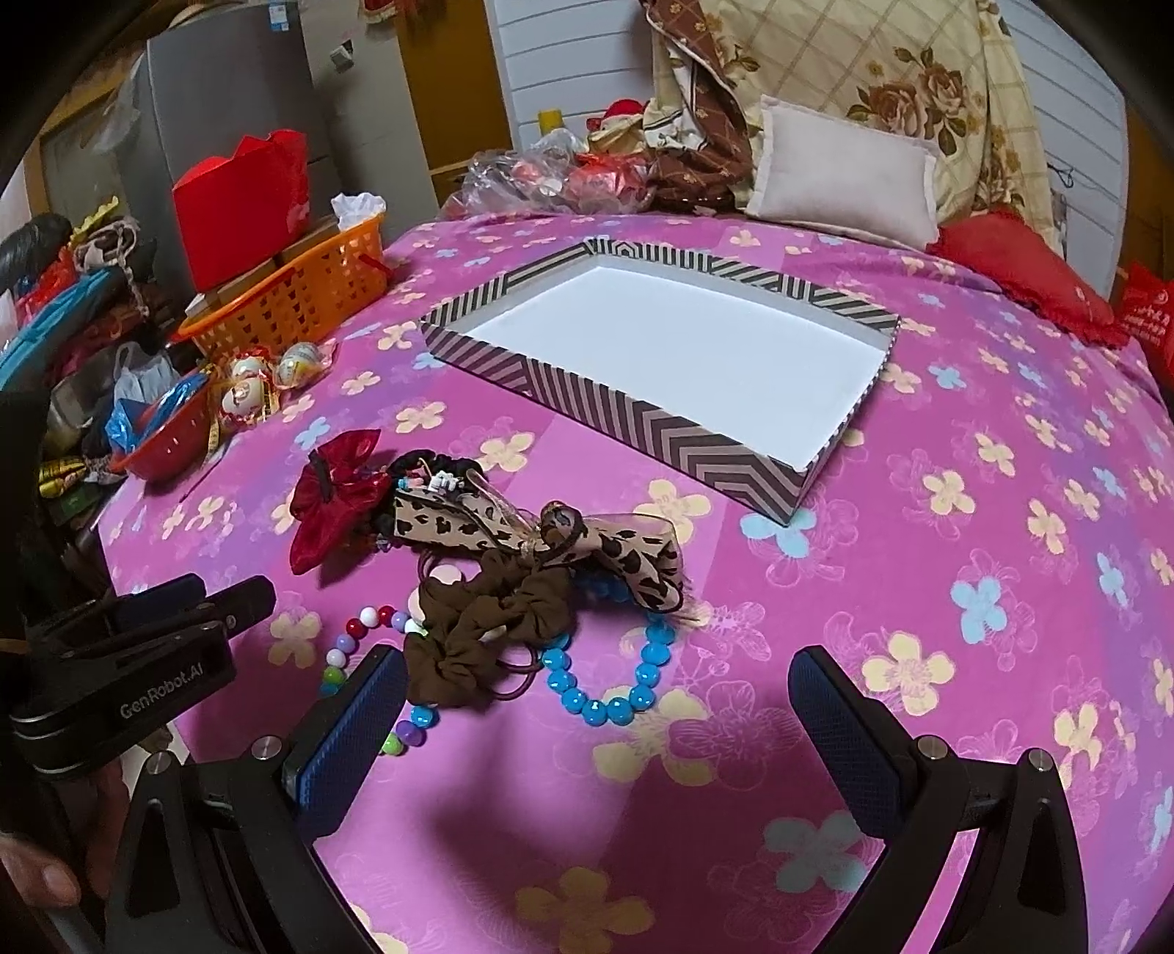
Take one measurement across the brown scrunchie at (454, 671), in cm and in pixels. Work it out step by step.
Physical span ≈ 6.0 cm
Edges: (484, 554), (492, 699)
Apparent span = √((492 − 484)² + (699 − 554)²) = 145 px
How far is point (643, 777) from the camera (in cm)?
14.1
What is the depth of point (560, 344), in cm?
33.7
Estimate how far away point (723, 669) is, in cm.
16.3
